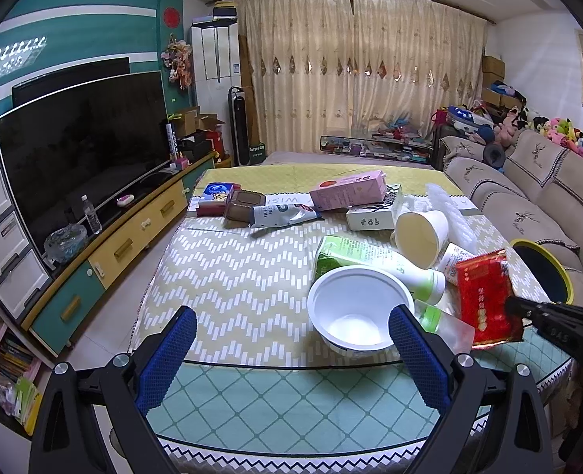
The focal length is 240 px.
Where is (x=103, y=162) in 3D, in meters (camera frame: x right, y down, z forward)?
(-1.265, -0.511, 1.215)

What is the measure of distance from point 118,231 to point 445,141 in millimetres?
2730

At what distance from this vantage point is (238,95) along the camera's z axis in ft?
6.88

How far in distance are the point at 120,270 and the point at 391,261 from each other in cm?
149.6

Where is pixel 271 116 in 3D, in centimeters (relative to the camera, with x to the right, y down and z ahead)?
(-24.0, -147.0, 270.5)

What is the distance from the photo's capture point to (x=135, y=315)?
3.495 feet

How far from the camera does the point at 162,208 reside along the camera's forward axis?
1553 mm

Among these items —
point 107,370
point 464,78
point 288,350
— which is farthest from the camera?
point 464,78

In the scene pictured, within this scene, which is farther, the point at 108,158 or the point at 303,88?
the point at 303,88

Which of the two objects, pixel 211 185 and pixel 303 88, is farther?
pixel 303 88

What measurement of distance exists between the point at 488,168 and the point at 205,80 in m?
2.78

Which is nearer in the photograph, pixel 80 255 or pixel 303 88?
pixel 80 255

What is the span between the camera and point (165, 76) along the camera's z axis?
1721 millimetres

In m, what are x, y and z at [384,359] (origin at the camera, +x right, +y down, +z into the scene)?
(0.090, 0.117, 0.201)

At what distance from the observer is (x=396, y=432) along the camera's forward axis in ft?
0.46

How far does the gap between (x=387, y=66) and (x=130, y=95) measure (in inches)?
102.70

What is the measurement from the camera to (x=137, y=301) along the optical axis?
44.84 inches

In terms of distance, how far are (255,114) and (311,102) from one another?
690 mm

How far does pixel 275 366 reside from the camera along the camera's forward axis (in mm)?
202

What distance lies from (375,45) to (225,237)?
2.94 m

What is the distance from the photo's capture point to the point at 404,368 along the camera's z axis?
19.0cm

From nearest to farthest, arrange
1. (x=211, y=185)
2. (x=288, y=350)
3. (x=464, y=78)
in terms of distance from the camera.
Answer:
(x=288, y=350)
(x=211, y=185)
(x=464, y=78)

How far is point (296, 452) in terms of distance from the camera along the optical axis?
0.14 metres
